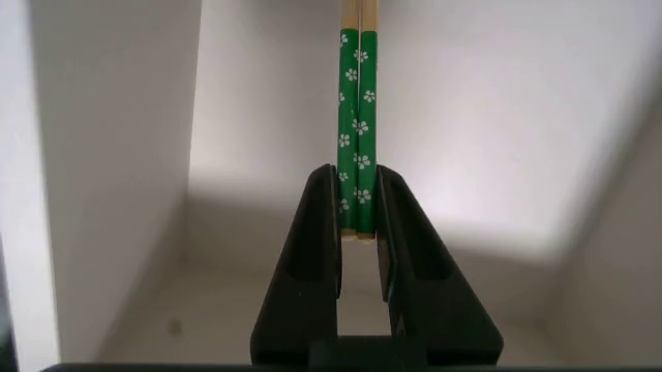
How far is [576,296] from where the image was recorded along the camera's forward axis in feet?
0.89

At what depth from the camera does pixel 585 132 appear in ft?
0.83

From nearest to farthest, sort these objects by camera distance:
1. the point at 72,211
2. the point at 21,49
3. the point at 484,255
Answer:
the point at 21,49
the point at 72,211
the point at 484,255

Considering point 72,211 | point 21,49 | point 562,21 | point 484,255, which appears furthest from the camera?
point 484,255

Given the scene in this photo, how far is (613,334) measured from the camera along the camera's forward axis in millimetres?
235

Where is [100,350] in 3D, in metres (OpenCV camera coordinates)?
(-0.135, 0.097, 0.196)

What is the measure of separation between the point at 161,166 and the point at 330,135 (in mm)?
122

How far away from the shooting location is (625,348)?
0.739 feet

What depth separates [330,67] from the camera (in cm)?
24.1

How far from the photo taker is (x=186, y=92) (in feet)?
0.76

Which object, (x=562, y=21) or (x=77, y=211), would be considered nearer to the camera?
(x=77, y=211)

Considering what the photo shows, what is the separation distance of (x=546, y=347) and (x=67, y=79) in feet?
1.21

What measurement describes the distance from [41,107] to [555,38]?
11.58 inches

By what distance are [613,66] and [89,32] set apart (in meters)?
0.32

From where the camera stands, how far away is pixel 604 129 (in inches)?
9.96

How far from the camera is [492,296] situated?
1.034 feet

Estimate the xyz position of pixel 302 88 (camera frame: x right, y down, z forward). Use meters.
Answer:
(-0.020, -0.072, 0.246)

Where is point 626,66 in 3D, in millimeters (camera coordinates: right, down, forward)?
(210, -85, 235)

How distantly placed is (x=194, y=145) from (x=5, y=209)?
133mm

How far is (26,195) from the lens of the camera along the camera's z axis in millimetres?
134

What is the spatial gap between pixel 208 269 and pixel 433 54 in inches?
9.66

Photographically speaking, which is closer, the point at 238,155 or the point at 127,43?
the point at 127,43

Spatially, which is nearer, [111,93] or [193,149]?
[111,93]
